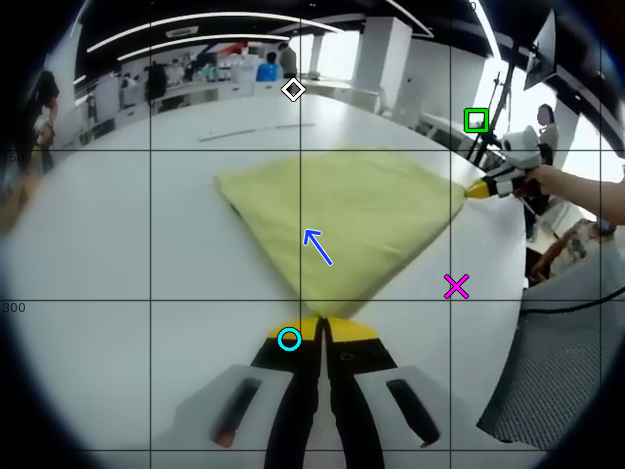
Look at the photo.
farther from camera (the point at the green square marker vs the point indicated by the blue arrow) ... point at the green square marker
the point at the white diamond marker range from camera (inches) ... 101.9
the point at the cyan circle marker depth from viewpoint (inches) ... 3.4
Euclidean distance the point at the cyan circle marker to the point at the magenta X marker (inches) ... 7.0
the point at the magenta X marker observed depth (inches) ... 6.9
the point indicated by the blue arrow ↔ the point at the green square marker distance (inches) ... 183.9
